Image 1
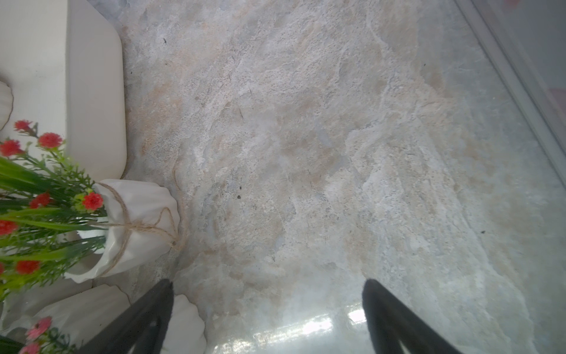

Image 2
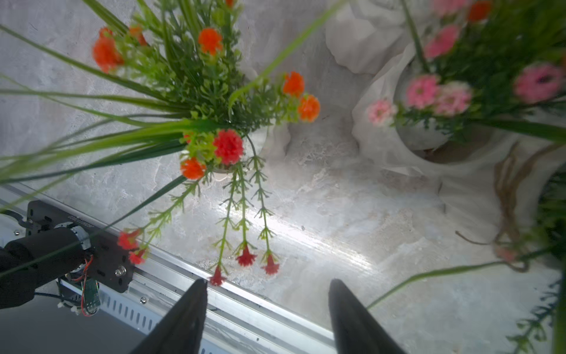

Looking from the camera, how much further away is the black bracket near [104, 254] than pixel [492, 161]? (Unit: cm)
Just about 16.7 cm.
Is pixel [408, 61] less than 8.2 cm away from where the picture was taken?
No.
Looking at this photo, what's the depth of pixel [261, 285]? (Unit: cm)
It's about 24.9 cm away.
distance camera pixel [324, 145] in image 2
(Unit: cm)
The camera is 21.5 cm from pixel [324, 145] in image 2.
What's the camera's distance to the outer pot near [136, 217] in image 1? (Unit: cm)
Approximately 20.4 cm.
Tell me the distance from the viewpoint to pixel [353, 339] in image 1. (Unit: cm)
I'd estimate 20.8 cm.
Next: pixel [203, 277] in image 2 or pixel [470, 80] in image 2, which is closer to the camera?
Pretty sure it's pixel [470, 80] in image 2.
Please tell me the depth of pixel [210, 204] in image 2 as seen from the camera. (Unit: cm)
It's about 25.9 cm away.
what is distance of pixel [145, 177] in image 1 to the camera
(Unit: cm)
About 28.7 cm from the camera.
